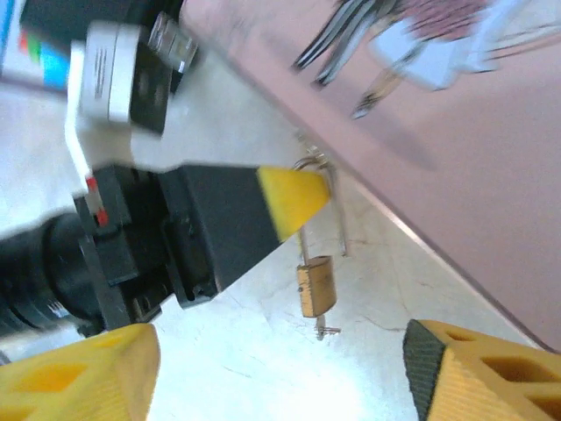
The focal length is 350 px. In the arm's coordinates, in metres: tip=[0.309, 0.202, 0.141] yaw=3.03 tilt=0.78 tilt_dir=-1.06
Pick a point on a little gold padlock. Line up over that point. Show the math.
Little gold padlock: at (316, 285)
Where the gripper would land: (389, 298)
Offset right in the picture ≈ -0.023 m
Offset up in the picture ≈ 0.009 m
Picture right, in the arm's axes = (cos(yaw), sin(yaw)) = (cos(3.03), sin(3.03)) = (-0.994, 0.111)
Picture up, in the arm's axes = (-sin(yaw), cos(yaw)) = (-0.111, -0.994)
Move = offset right · picture right + offset up · picture up = -0.023 · (-0.994, 0.111) + 0.009 · (-0.111, -0.994) = (0.022, -0.011) m
Goal = tip + move = (0.309, 0.202) + (0.022, -0.011) = (0.331, 0.191) m
Distance to move = √(0.022² + (-0.011)²) = 0.025 m
Lined up before the move (within 0.02 m)? 0.025 ≥ 0.02, so no
